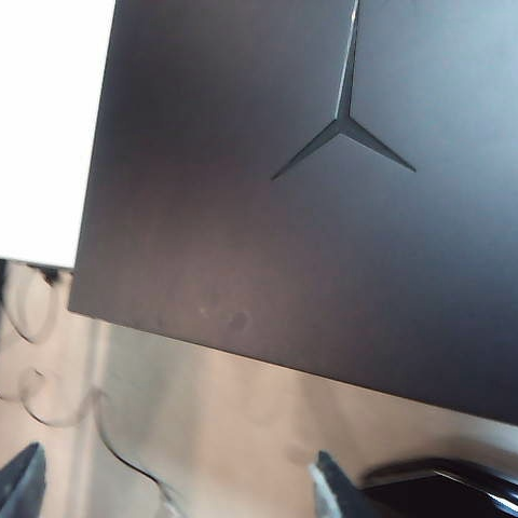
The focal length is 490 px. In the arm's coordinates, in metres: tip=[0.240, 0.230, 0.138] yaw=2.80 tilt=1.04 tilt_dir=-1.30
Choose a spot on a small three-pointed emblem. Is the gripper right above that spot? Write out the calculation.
Small three-pointed emblem: at (342, 123)
Where the gripper would land: (396, 423)
Offset right in the picture ≈ -0.015 m
Offset up in the picture ≈ 0.110 m
Picture right, in the arm's axes = (cos(yaw), sin(yaw)) = (cos(2.80), sin(2.80)) = (-0.942, 0.335)
Picture up, in the arm's axes = (-sin(yaw), cos(yaw)) = (-0.335, -0.942)
Move = offset right × picture right + offset up × picture up = -0.015 × (-0.942, 0.335) + 0.110 × (-0.335, -0.942) = (-0.023, -0.109) m
Goal = tip + move = (0.240, 0.230) + (-0.023, -0.109) = (0.217, 0.121) m
Length of the move = √((-0.023)² + (-0.109)²) = 0.111 m
Lined up (within 0.02 m)? 0.111 ≥ 0.02, so no
